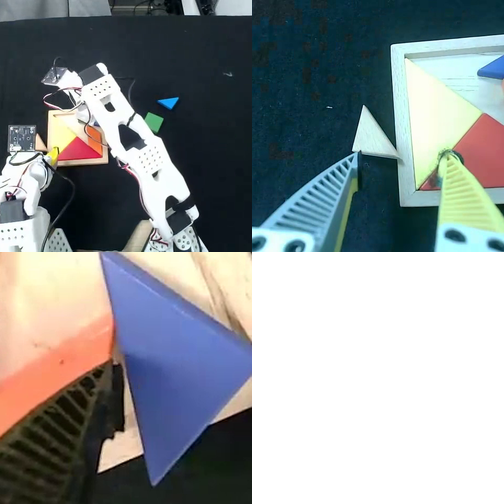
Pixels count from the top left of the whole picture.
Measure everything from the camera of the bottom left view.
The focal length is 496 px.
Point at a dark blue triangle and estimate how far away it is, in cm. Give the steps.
Position in the image: (175, 358)
Endpoints: (126, 366), (242, 338)
Size in the image = sqrt((242 - 126)^2 + (366 - 338)^2) = 119 px
True size: about 3.2 cm
Depth = focal length * true size / size in the image = 496 * 3.2 / 119 = 13.3 cm
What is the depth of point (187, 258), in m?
0.126
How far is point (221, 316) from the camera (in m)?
0.134
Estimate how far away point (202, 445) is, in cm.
15.6
